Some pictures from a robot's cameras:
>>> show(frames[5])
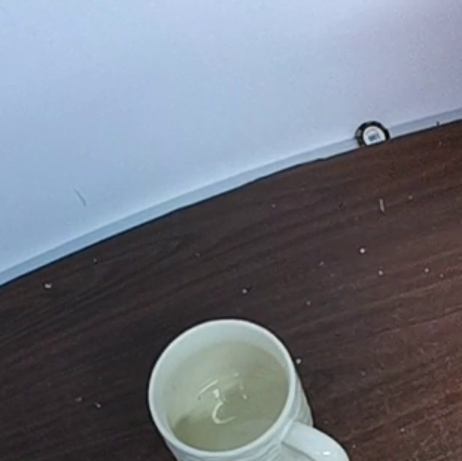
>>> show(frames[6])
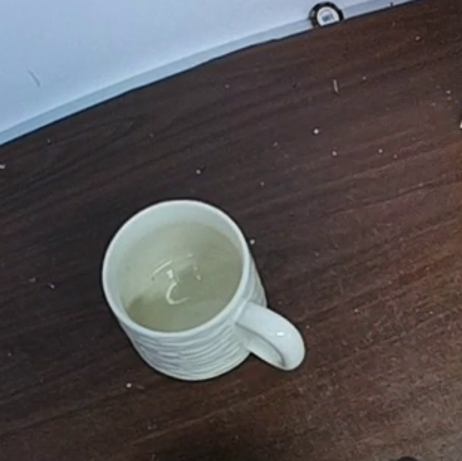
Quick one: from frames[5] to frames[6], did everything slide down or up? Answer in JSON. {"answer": "up"}
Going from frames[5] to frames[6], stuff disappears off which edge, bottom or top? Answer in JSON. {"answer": "top"}
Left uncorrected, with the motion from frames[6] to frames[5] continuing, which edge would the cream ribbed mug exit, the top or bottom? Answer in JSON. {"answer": "bottom"}
